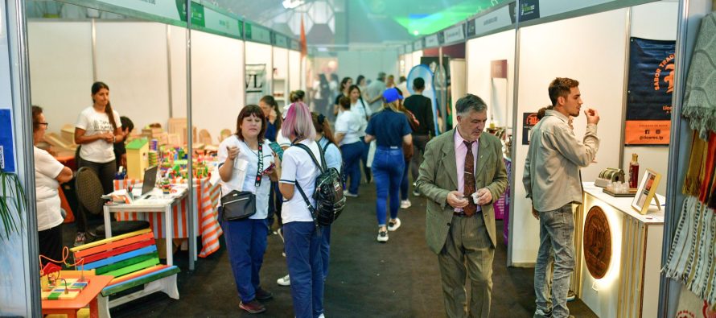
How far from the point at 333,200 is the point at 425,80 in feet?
18.9

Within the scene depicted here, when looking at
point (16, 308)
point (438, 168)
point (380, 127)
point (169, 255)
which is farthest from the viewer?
point (380, 127)

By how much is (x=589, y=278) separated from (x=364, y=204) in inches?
161

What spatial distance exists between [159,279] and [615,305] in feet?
9.99

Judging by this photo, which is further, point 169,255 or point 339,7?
point 339,7

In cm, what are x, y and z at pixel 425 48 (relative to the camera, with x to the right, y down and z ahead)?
(117, -192, 1096)

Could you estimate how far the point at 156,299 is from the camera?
14.8ft

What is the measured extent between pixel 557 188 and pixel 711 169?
1.41m

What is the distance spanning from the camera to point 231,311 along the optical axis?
431cm

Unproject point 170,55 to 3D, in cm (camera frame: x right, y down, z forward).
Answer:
(-236, -130, 790)

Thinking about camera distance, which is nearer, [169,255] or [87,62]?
[169,255]

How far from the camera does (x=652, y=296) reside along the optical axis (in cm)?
349

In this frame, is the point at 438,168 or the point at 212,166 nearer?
the point at 438,168

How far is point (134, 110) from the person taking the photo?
797 cm

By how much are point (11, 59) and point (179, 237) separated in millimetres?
3206

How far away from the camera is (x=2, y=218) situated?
2.58 m

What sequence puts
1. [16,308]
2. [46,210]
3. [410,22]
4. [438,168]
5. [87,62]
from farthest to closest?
[410,22] → [87,62] → [46,210] → [438,168] → [16,308]

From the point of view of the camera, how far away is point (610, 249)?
3.84 metres

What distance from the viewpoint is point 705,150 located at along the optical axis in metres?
2.38

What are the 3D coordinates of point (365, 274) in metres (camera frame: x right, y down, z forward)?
(0.06, 0.95, 5.21)

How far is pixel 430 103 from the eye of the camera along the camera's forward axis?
7.77m

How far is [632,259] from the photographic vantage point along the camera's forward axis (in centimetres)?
354

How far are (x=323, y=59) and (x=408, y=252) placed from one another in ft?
41.3
